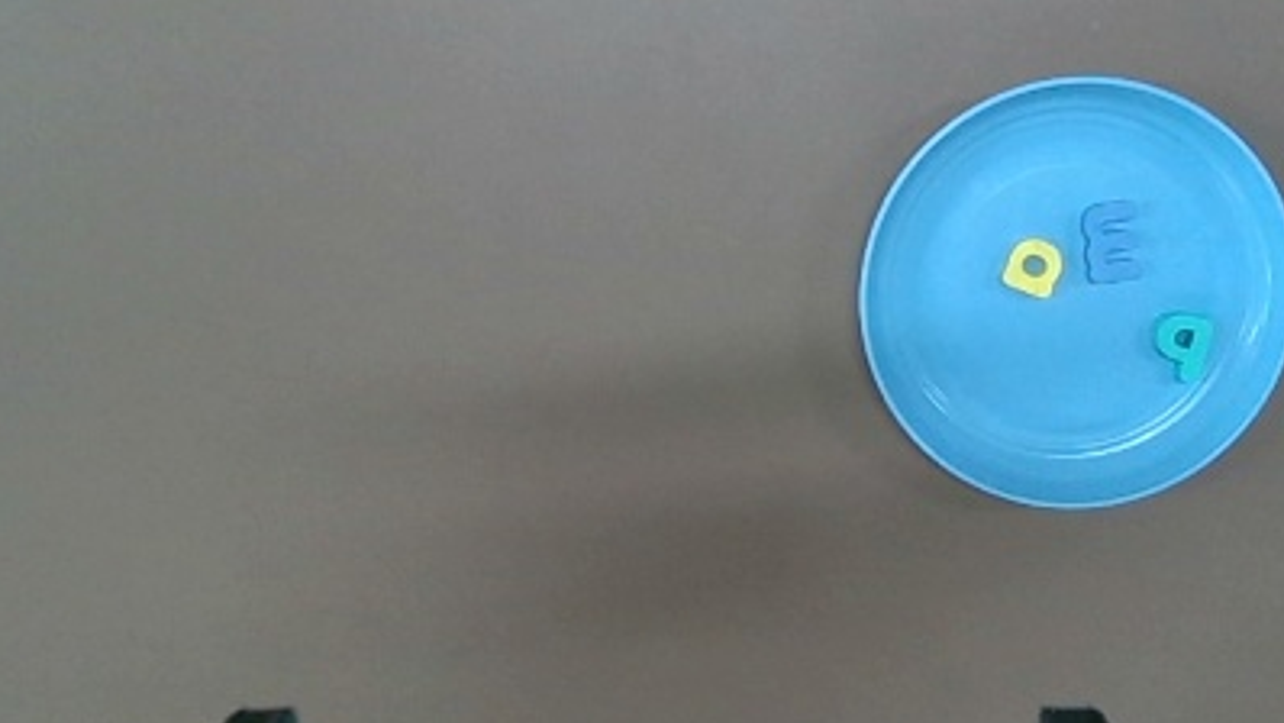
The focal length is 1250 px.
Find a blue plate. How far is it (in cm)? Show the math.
Location: (1082, 266)
Endpoints: (1079, 79), (1079, 505)
Apparent size = 505 - 79 = 426 px
True size ≈ 19.6 cm
Depth = focal length * true size / apparent size = 1250 * 19.6 / 426 = 57.5 cm
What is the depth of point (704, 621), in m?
0.606
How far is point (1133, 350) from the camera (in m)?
0.580
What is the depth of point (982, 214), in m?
0.572
